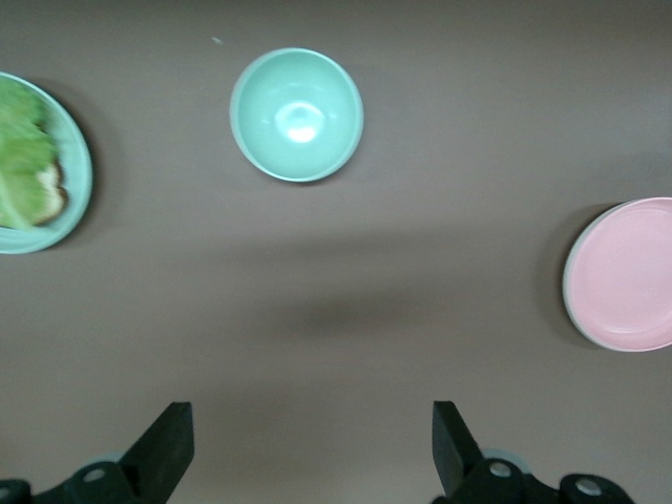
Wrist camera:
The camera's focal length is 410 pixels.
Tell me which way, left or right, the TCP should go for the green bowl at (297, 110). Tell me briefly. Measured against the claw, the green bowl at (297, 110) lies left.
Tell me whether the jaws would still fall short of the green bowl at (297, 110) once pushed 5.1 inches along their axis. Yep.
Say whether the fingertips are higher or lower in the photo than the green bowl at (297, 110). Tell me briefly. The fingertips are lower in the photo.
